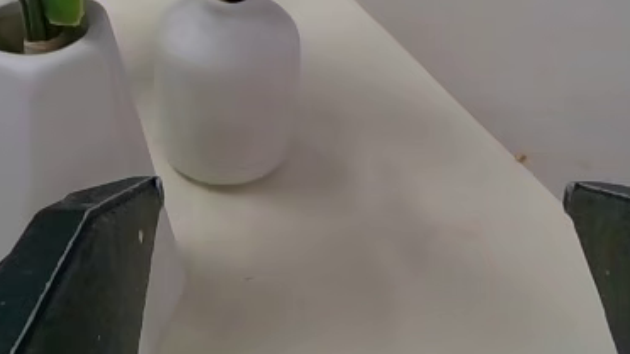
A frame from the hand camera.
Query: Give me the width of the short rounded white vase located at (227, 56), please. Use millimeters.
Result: Around 69 millimeters, I'd say.
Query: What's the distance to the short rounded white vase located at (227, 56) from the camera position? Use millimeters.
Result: Roughly 299 millimeters.
